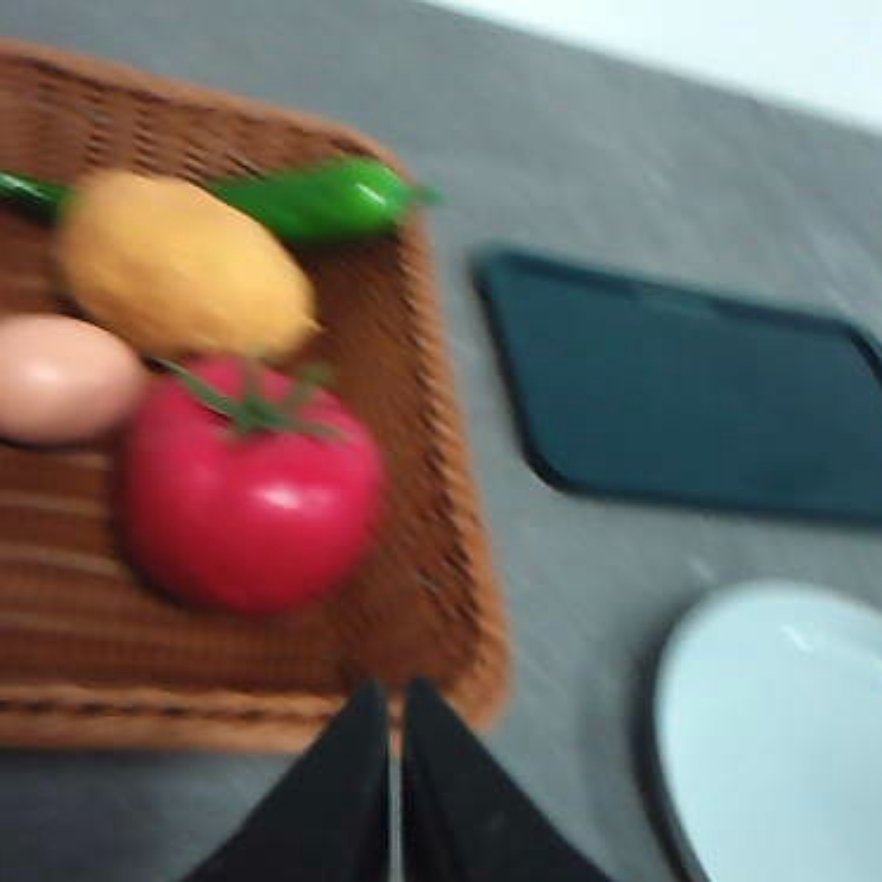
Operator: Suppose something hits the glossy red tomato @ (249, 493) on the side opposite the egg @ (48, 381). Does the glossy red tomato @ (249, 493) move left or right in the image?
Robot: Left.
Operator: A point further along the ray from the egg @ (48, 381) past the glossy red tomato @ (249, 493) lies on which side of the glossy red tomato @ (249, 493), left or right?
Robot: Right.
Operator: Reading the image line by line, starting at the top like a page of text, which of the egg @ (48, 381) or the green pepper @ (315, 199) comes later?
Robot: The egg.
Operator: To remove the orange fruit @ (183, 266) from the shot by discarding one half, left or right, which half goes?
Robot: Left.
